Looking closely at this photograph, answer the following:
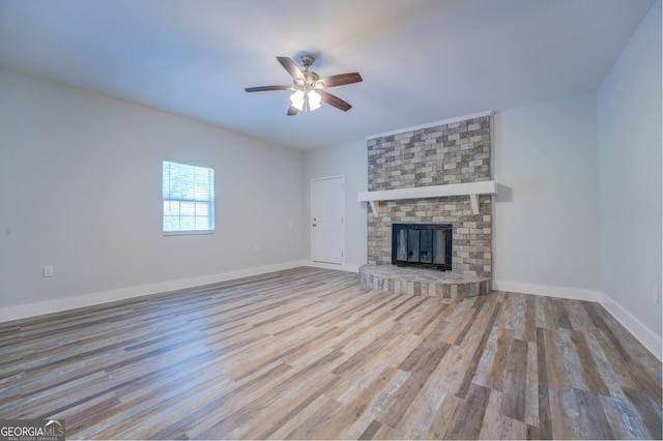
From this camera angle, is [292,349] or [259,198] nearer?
[292,349]

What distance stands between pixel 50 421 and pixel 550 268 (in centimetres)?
512

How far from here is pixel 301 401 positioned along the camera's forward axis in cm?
161

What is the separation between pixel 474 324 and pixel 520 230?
2011 millimetres

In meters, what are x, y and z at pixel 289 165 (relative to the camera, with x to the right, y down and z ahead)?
(-0.96, -1.27, 6.23)

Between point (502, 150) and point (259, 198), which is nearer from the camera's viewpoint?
point (502, 150)

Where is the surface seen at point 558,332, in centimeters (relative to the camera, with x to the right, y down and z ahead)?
(215, 106, 257)

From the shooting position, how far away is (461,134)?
4363 mm

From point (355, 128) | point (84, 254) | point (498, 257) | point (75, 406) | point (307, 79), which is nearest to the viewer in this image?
point (75, 406)

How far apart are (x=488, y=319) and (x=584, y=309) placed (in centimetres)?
135

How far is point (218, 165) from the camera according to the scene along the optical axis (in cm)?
485

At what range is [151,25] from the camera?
2.31m

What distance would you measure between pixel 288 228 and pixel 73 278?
143 inches

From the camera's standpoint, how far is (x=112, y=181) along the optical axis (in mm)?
3664

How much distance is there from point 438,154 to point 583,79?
189 cm

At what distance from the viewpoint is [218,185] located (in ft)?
15.9

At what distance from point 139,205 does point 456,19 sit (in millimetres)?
4377

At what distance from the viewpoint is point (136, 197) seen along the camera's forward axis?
12.7 ft

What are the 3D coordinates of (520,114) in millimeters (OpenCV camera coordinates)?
(2775, -1559, 4000)

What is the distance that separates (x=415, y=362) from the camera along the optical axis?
2039 mm

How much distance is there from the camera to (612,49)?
2648 millimetres

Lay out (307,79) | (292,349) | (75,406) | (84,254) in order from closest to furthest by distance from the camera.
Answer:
(75,406)
(292,349)
(307,79)
(84,254)

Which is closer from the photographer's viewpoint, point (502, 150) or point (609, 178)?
point (609, 178)
